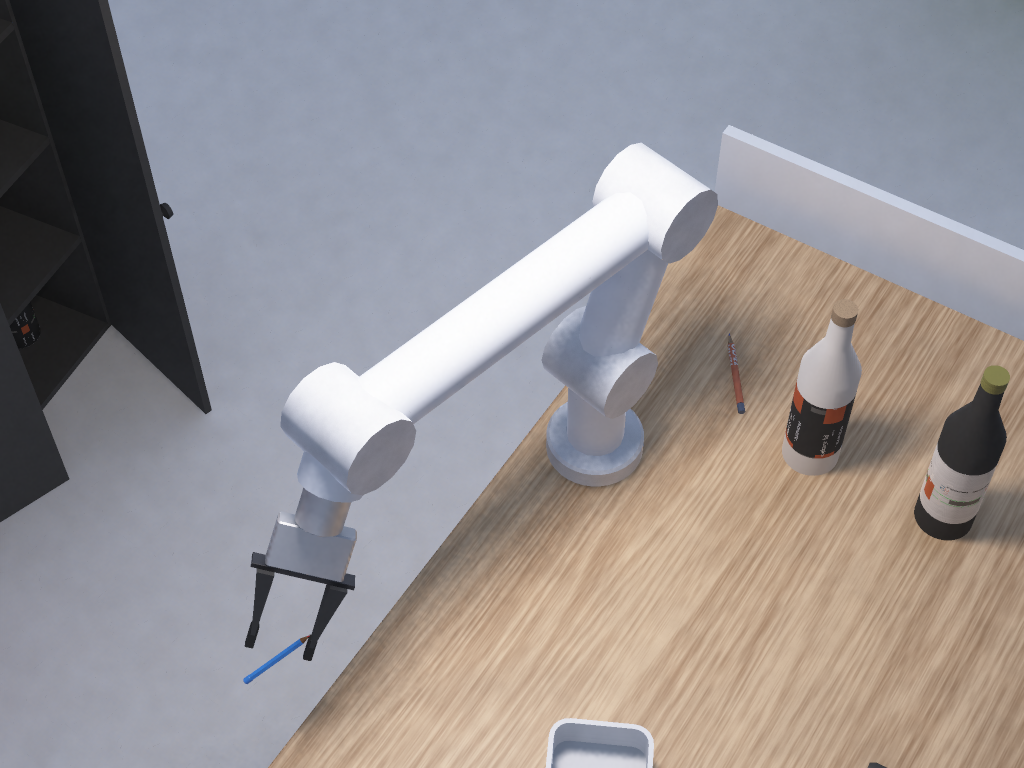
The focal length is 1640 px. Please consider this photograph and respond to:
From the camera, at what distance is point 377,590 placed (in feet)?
9.14

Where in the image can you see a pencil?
(274, 660)

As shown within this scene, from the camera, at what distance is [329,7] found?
12.140 feet

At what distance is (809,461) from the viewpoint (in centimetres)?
215.1

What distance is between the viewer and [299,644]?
1.86 m

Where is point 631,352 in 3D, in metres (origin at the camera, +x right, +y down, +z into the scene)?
(0.146, -0.039, 2.002)

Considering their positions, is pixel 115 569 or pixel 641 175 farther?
pixel 115 569

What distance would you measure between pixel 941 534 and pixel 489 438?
1.06m

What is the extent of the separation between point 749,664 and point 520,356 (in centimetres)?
118.7

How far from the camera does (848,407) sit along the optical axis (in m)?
2.07

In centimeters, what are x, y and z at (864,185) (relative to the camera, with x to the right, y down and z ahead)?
(50.8, -28.6, 235.7)

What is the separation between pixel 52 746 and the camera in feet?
8.58

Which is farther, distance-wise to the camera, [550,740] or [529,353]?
[529,353]

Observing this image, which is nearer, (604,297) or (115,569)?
(604,297)

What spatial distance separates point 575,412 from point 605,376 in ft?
0.39

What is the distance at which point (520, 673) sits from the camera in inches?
78.79

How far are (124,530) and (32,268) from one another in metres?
0.49

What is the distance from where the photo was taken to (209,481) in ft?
9.59

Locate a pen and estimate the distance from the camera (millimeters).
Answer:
[736,376], 2264 millimeters
